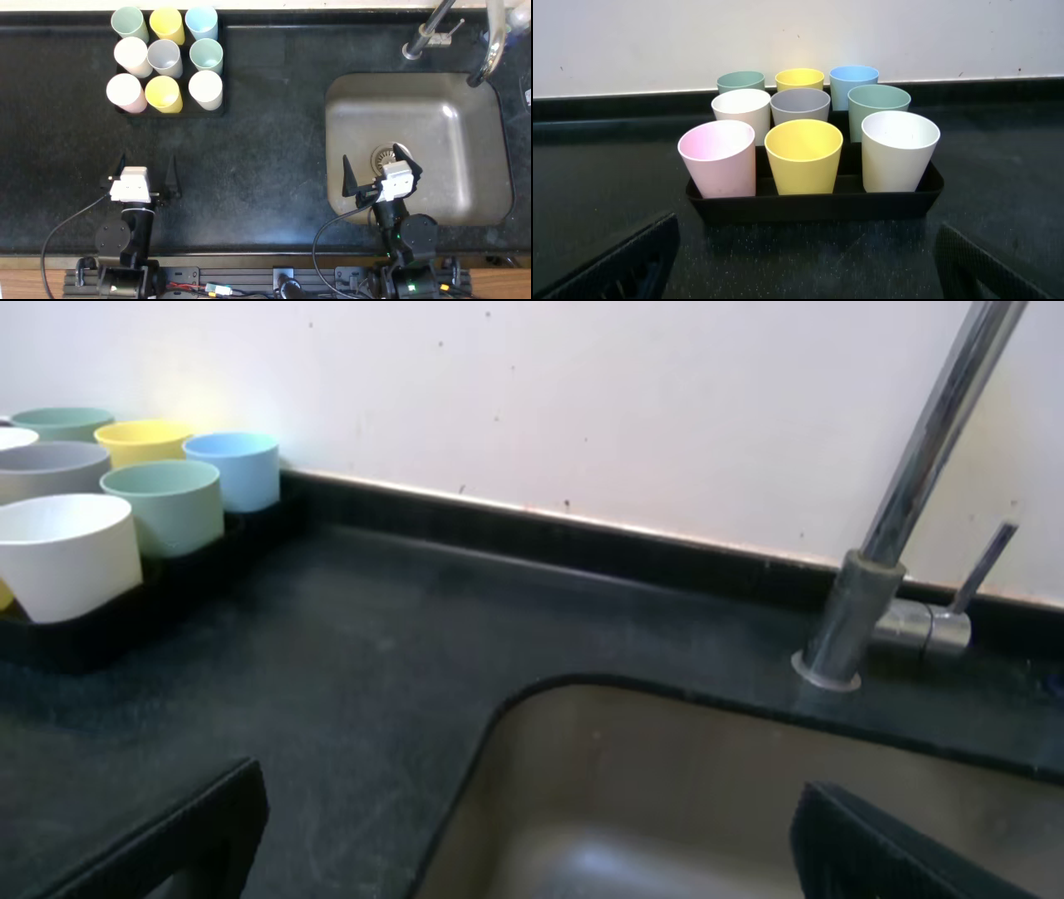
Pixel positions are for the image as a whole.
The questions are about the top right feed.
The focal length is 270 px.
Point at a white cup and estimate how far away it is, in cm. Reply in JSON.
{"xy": [899, 150], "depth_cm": 23.9}
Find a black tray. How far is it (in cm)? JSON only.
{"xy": [815, 207], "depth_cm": 26.6}
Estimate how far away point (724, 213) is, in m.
0.270
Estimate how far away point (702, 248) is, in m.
0.264
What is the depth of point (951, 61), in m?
0.456
